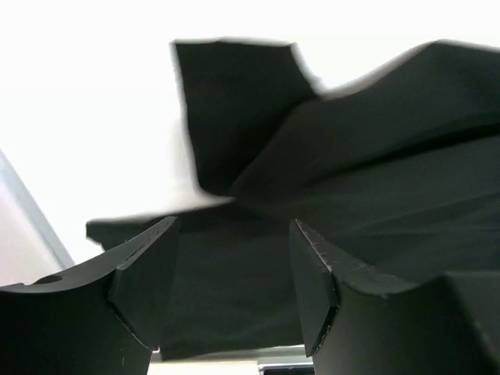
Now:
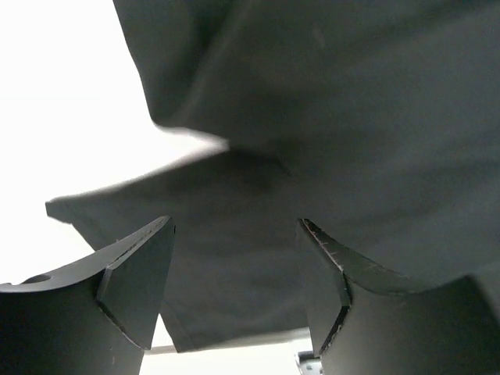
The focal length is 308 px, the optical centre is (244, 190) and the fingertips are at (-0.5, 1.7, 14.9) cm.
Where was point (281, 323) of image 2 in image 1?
[254, 341]
